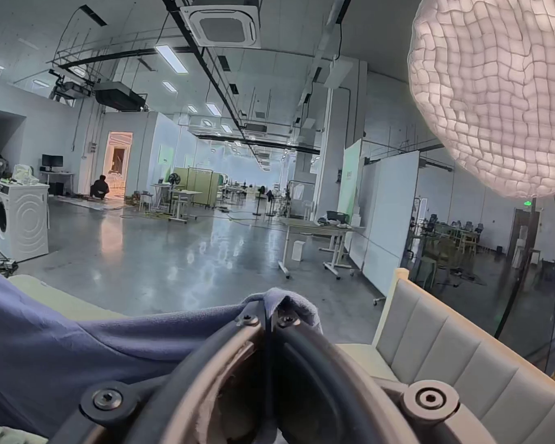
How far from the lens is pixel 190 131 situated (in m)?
6.93

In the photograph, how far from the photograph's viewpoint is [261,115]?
24.079 ft

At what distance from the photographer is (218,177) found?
261.68 inches

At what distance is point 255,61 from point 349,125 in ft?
10.90

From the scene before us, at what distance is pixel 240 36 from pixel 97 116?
19.663 feet

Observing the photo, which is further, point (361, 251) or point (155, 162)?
point (155, 162)

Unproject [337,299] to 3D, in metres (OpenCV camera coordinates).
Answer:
(0.695, 0.894, 2.531)

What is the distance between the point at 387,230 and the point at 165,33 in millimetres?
5566

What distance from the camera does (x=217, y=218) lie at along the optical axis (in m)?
6.20

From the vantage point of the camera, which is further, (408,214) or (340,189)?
(340,189)

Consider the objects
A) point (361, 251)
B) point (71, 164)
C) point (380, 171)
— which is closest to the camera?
point (380, 171)

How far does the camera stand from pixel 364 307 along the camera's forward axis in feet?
7.78

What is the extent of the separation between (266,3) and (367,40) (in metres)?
2.44

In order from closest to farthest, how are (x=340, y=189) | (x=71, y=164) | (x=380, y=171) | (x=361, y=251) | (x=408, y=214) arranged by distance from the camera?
(x=408, y=214), (x=380, y=171), (x=361, y=251), (x=340, y=189), (x=71, y=164)

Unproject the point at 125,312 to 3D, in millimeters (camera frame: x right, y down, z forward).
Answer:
(-1225, 761, 1522)

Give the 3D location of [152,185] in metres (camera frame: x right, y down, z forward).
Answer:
(-3.436, -0.976, 5.697)

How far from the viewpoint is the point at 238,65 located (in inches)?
231.04

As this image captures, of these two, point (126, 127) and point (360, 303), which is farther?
point (126, 127)

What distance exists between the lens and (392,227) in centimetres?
262.7

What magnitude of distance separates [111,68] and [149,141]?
9.322ft

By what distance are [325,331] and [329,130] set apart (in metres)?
5.08

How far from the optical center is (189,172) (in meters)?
6.52

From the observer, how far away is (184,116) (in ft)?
22.47
